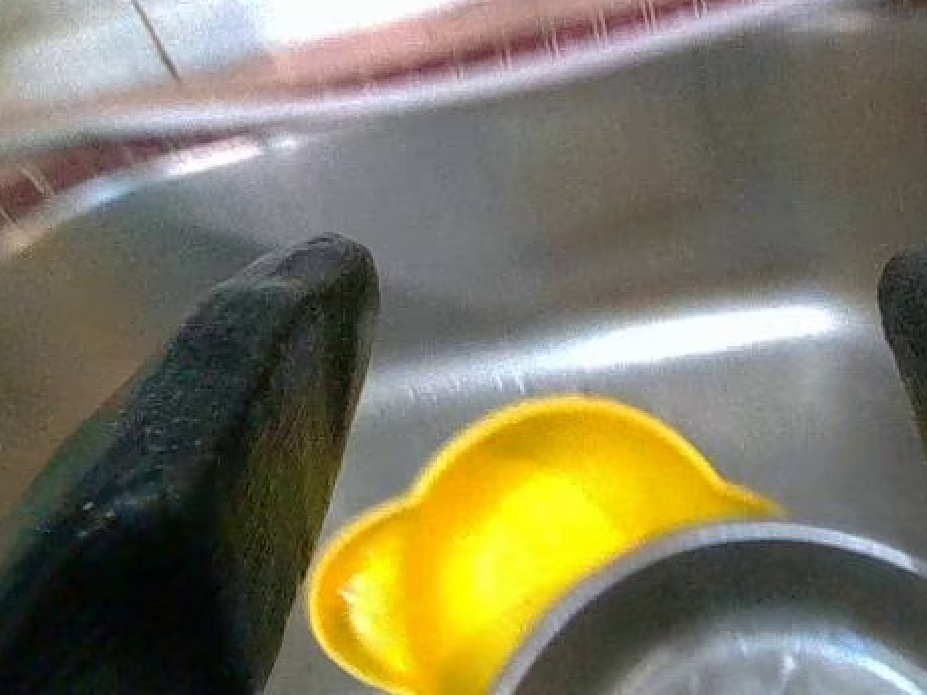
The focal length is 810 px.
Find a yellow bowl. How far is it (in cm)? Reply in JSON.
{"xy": [508, 536], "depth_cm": 26.6}
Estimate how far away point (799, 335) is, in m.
0.337
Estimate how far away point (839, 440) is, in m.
0.301
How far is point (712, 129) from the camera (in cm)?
30.6
